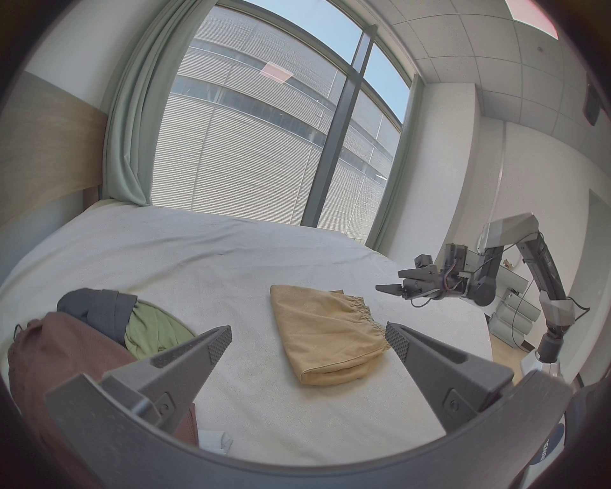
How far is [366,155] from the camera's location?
66.13 inches

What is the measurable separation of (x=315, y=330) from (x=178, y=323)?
0.782 feet

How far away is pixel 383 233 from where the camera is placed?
2.00 meters

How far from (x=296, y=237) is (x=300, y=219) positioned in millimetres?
645

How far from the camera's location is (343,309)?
0.37m

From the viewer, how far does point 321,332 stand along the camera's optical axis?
285 millimetres

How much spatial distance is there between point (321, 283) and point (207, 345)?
19.55 inches

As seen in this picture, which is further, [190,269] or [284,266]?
[284,266]

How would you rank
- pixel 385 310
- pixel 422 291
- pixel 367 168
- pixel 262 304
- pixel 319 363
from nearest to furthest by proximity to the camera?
1. pixel 319 363
2. pixel 422 291
3. pixel 262 304
4. pixel 385 310
5. pixel 367 168

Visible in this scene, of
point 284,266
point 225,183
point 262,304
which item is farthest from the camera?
point 225,183

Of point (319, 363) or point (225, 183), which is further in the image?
point (225, 183)

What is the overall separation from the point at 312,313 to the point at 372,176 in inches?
78.00

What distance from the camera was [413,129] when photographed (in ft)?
5.45

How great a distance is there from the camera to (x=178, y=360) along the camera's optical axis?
0.149 feet

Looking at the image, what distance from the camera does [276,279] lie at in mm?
490

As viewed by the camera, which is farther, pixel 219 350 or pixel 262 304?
pixel 262 304

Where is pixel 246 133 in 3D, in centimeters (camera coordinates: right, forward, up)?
(-42.0, 100.9, 80.1)

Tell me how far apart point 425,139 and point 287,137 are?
1.80m

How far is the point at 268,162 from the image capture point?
1.20 meters

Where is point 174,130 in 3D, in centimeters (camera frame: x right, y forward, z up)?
(-79.6, 70.9, 69.7)

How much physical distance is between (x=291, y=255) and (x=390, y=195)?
1.74 m

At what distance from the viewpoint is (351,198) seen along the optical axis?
177.6 cm

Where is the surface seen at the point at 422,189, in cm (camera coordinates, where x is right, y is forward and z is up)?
(142.2, 168.7, 67.2)
